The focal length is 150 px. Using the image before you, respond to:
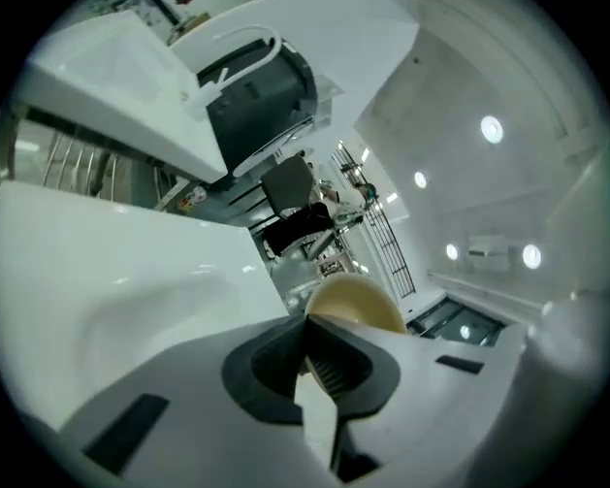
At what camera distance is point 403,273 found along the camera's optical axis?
5.140m

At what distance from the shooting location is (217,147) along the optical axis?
12.83 inches

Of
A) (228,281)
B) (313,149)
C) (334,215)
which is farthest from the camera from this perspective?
(313,149)

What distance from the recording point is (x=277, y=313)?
30.1 centimetres

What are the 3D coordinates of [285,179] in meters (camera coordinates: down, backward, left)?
(-0.508, -1.095, 0.153)

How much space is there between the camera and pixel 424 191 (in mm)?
4286

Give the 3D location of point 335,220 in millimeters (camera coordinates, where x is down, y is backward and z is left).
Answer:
(-258, -1585, -332)

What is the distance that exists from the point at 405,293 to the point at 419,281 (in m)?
0.776

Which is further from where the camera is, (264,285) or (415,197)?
(415,197)

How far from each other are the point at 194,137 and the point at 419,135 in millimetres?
6199

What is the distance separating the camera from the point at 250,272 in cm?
28.7

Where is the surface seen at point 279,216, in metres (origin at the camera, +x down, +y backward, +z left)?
(-0.234, -1.233, 0.217)

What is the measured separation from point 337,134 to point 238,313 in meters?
3.668

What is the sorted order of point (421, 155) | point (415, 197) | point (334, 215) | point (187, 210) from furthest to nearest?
point (415, 197) → point (421, 155) → point (334, 215) → point (187, 210)

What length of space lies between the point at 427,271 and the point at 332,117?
6426mm

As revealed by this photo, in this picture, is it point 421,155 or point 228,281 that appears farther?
point 421,155

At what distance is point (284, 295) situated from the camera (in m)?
1.554

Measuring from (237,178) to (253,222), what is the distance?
623 millimetres

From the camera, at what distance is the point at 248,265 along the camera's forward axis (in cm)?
29.1

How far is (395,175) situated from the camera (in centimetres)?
481.6

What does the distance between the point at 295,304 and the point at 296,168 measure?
1.472 meters

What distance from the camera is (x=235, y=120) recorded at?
567mm

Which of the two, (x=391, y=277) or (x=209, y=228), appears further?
(x=391, y=277)
